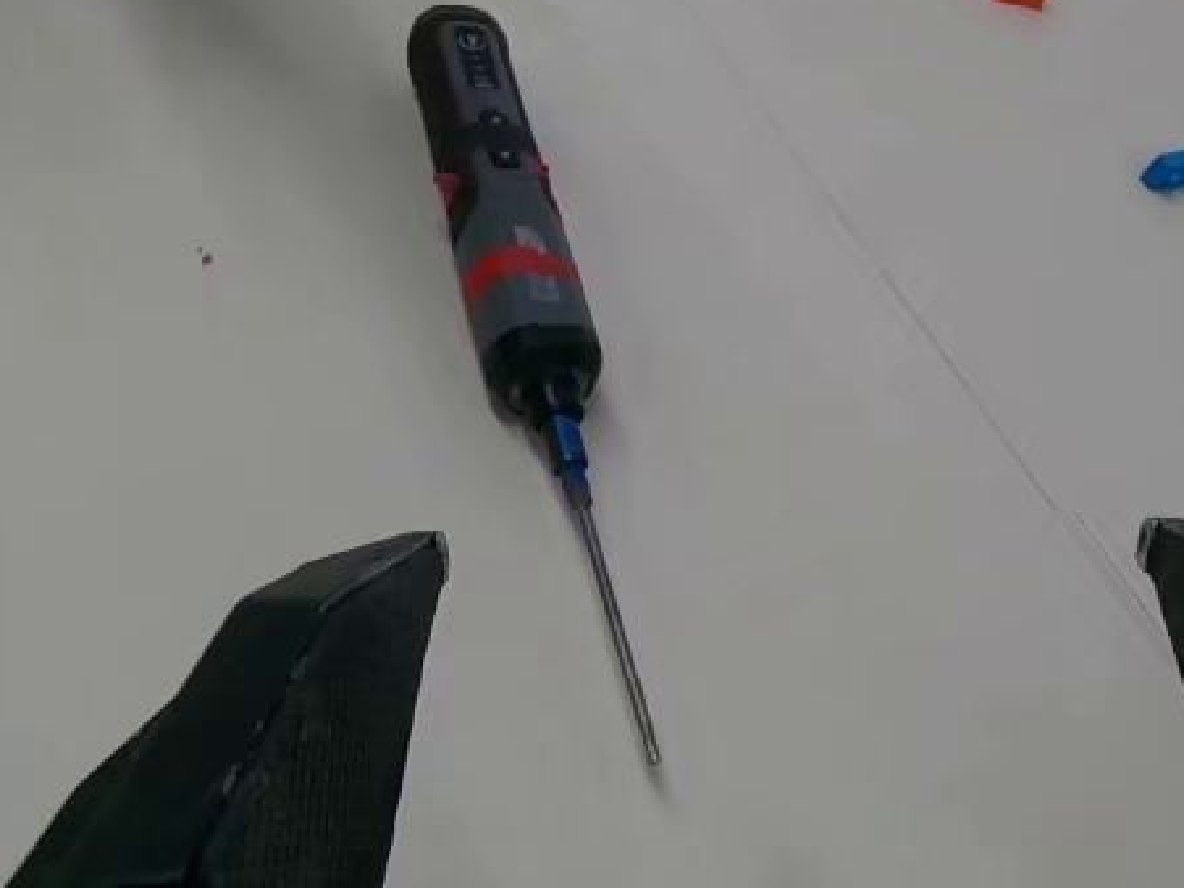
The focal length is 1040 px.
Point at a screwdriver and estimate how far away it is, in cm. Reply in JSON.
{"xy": [500, 203], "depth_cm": 29.2}
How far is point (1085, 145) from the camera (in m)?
0.503
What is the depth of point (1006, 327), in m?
0.402
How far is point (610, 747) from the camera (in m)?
0.250
